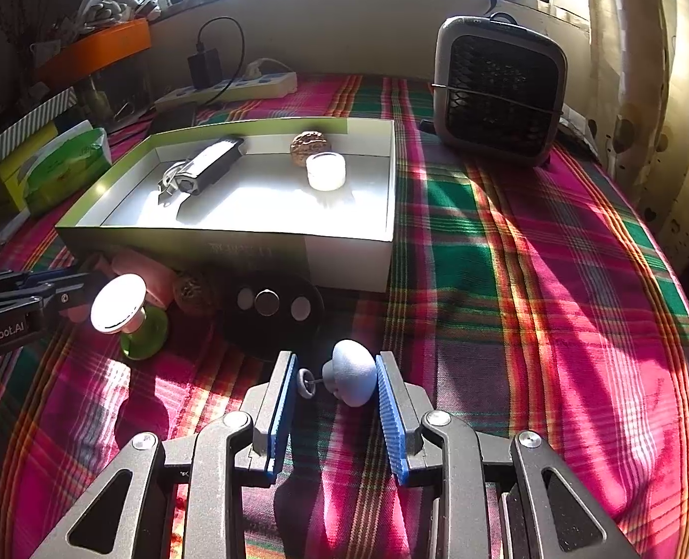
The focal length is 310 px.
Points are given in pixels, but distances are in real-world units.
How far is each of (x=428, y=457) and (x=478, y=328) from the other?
87 millimetres

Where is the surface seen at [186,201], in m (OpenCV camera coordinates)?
(-0.125, -0.062, 0.216)

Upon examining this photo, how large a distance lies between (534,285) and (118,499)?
206 millimetres

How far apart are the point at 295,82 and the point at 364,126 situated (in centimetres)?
28.6

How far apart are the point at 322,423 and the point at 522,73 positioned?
0.281 m

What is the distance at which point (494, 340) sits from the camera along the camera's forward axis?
0.136 meters

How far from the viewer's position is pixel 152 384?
12.2cm

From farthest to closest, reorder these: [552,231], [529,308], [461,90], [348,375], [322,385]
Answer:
[461,90] → [552,231] → [529,308] → [322,385] → [348,375]

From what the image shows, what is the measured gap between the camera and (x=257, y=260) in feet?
0.480

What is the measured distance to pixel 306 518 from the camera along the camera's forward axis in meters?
0.088

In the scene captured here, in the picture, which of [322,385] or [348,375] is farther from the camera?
[322,385]

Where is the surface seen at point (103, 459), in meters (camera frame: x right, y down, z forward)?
(-0.113, 0.086, 0.093)

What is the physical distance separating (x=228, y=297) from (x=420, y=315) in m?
0.092

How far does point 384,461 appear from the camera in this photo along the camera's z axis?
0.104 meters

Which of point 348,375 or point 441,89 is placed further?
point 441,89

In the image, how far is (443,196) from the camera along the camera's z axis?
212mm

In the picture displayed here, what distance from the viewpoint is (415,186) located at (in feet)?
0.721

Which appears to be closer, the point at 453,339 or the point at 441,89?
the point at 453,339

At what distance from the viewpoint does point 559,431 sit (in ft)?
0.336

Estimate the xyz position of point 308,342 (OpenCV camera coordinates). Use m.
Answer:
(-0.016, 0.028, 0.134)

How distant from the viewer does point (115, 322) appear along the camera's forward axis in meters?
0.109

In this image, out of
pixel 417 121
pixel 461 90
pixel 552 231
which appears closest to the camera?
pixel 552 231

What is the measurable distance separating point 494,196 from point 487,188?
0.011m
